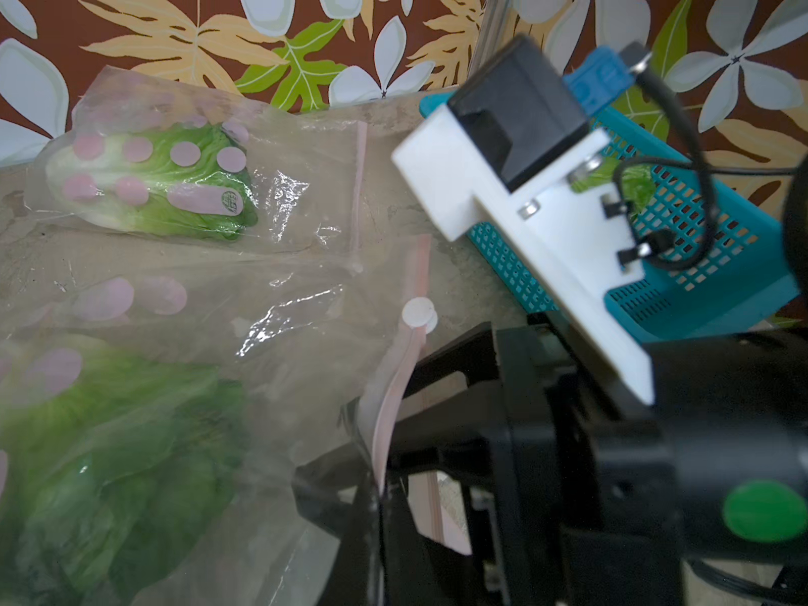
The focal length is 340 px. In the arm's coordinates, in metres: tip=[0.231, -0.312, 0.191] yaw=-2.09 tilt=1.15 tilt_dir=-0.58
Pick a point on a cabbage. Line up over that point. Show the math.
Cabbage: at (156, 217)
Spot straight below the gripper: (346, 551)
Offset right in the picture ~ -0.203 m
Offset up in the picture ~ 0.246 m
Picture right, in the arm's axes = (cos(yaw), sin(yaw)) = (cos(-2.09), sin(-2.09)) = (-0.496, -0.868)
Picture up, in the arm's axes = (-sin(yaw), cos(yaw)) = (0.868, -0.496)
Move = offset right * picture right + offset up * picture up = -0.203 * (-0.496, -0.868) + 0.246 * (0.868, -0.496) = (0.314, 0.054) m
Goal = tip + move = (0.231, -0.312) + (0.314, 0.054) = (0.545, -0.258) m
Length of the move = sqrt(0.314**2 + 0.054**2) = 0.319 m
Lined up before the move (within 0.02 m)? 0.319 >= 0.02, so no
